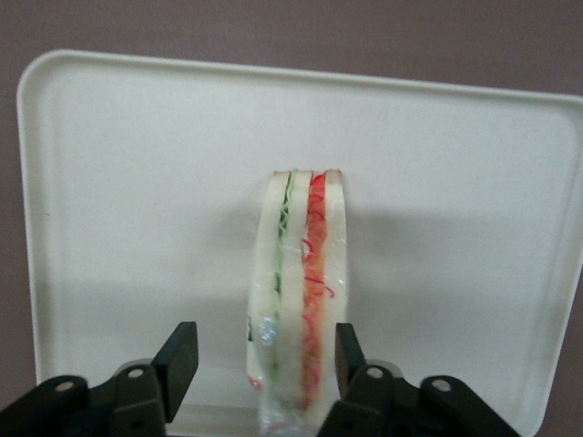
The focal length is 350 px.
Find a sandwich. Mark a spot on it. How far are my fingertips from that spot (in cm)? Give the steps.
Where the fingertips would meet: at (267, 336), depth ≈ 16.3 cm
Sandwich: at (300, 273), depth ≈ 17.9 cm
Forward = object depth - fingertip depth = 17.9 - 16.3 = 1.6 cm
Right of the fingertips ≈ 1.5 cm
Down from the fingertips ≈ -2.7 cm
Total distance = √(forward² + right² + down²) = √(1.6² + 1.5² + (-2.7)²) = 3.5 cm
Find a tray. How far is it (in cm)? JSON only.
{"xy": [137, 183], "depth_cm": 23.8}
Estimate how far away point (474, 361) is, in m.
0.268
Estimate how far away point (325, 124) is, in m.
0.232
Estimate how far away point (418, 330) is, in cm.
26.1
